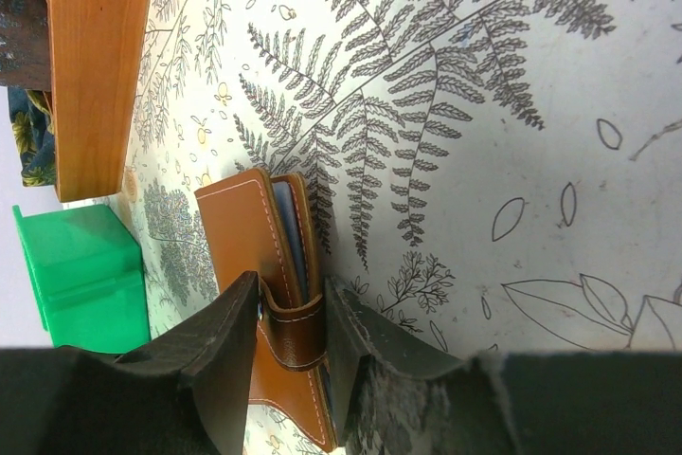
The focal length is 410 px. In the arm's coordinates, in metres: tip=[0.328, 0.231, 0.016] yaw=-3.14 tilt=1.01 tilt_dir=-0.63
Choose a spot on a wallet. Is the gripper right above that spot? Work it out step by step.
Wallet: at (254, 206)
Where the gripper would land: (290, 282)
Gap right in the picture ≈ -0.017 m
Gap up in the picture ≈ 0.026 m
Picture right, in the arm's axes = (cos(yaw), sin(yaw)) = (cos(-3.14), sin(-3.14)) = (-1.000, -0.002)
Picture up, in the arm's axes = (-sin(yaw), cos(yaw)) = (0.002, -1.000)
Move = gap right * picture right + gap up * picture up = -0.017 * (-1.000, -0.002) + 0.026 * (0.002, -1.000) = (0.017, -0.026) m
Target = tip + move = (0.328, 0.231) + (0.017, -0.026) = (0.345, 0.205) m
Distance to move = sqrt(0.017^2 + (-0.026)^2) = 0.031 m
Lined up (within 0.02 m)? 0.031 >= 0.02, so no
